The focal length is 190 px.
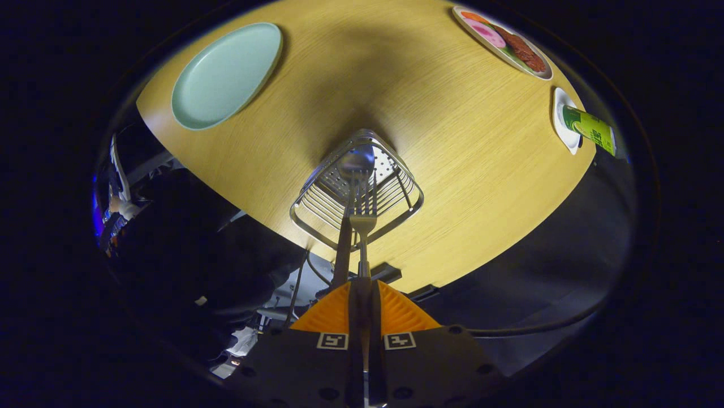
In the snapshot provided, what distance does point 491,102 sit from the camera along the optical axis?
6.14 inches

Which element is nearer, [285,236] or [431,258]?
[285,236]

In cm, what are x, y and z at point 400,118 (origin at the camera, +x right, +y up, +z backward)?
(3.9, 12.2, -18.6)

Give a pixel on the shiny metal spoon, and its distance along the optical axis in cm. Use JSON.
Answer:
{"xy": [355, 162], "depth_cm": 20.7}

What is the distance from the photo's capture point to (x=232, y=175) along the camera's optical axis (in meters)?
0.230

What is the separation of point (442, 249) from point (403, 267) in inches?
3.39

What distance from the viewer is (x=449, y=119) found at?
181 millimetres

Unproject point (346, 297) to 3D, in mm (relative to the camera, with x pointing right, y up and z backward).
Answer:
(-13, -65, -111)

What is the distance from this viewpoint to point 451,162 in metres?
0.217

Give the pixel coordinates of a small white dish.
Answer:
[560,119]

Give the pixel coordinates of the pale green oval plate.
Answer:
(226, 73)

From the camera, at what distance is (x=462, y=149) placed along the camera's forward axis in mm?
204

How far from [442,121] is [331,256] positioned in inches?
11.73

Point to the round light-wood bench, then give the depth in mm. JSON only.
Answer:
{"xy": [452, 170], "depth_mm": 223}

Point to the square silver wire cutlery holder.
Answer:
(357, 189)

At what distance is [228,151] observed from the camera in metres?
0.206

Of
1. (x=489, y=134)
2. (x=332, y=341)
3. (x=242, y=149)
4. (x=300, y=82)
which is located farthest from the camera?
(x=242, y=149)

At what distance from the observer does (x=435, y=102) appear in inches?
6.68

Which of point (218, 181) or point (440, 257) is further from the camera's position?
point (440, 257)

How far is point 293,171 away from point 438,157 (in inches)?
7.46

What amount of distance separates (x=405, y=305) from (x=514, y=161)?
0.891 feet

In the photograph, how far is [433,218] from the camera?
0.272m
